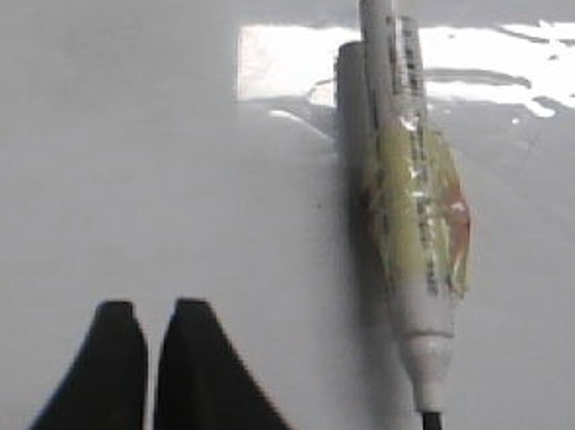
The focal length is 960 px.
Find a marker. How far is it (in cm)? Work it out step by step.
Location: (420, 218)
Edge pixels: (370, 219), (462, 198)
Span in pixels = √((462 − 370)² + (219 − 198)²) = 94 px
Real span ≈ 2.7 cm
Depth = focal length × real span ÷ span in pixels = 960 × 2.7 ÷ 94 = 27.6 cm
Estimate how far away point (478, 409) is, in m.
0.263
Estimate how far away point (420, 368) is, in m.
0.243
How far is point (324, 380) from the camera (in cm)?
26.5
